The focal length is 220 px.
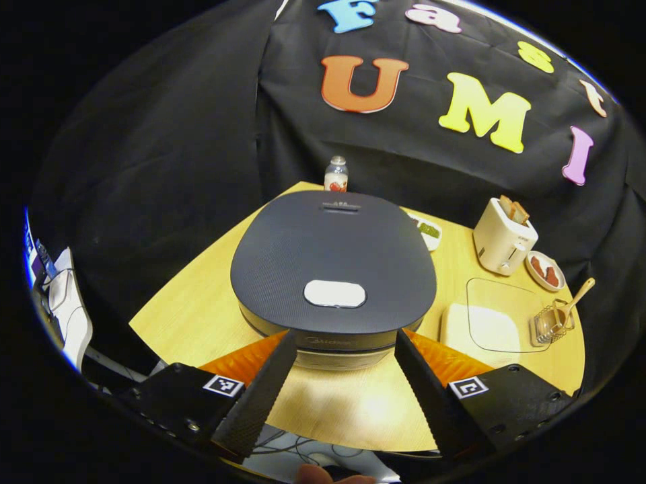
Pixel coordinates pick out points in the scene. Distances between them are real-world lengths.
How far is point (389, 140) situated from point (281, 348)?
75.7cm

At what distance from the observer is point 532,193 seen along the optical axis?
498mm

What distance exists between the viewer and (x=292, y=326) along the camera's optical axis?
0.148 m

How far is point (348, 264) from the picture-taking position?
0.647 feet

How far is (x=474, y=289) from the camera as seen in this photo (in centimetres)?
39.2

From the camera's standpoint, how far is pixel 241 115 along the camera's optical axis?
2.218 ft

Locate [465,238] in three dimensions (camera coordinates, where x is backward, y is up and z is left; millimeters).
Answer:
(-554, 12, -436)

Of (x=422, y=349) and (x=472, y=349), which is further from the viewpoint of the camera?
(x=472, y=349)

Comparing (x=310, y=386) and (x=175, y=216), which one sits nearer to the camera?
(x=310, y=386)

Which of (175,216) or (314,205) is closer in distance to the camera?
(314,205)

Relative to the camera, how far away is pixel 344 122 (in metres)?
0.670

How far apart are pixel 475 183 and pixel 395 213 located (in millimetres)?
587

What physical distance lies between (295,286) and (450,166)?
0.730 meters

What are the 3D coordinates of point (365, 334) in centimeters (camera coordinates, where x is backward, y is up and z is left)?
(-14.5, -7.9, -3.0)

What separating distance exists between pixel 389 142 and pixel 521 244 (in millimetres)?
564

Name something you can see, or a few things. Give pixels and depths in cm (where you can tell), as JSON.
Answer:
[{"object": "divided dish", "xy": [426, 230]}, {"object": "wire chopstick holder", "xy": [550, 325]}, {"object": "wooden table", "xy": [194, 316], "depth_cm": 32.6}, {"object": "wooden spoon", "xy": [584, 288]}, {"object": "dark rice cooker", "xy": [329, 255], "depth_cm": 20.6}, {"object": "white toaster", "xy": [504, 235], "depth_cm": 37.5}]

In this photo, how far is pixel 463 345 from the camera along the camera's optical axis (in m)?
0.256

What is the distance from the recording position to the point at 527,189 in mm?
508
